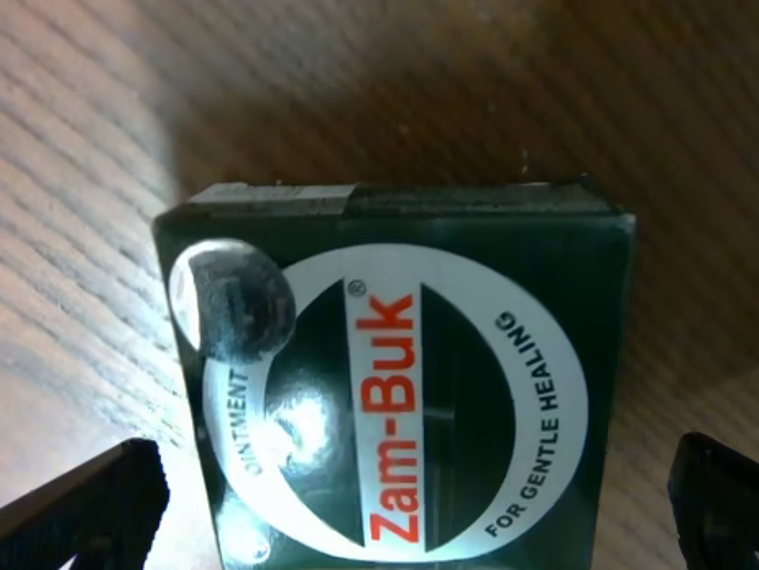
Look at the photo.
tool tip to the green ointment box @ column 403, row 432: 22 mm
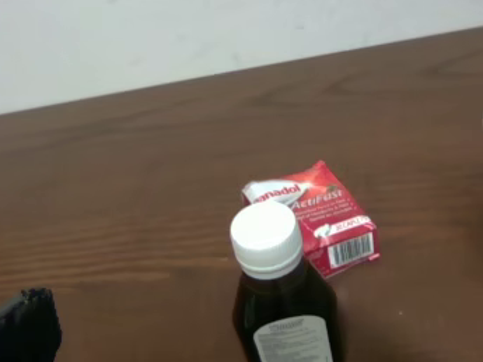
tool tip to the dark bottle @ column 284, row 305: 118 mm
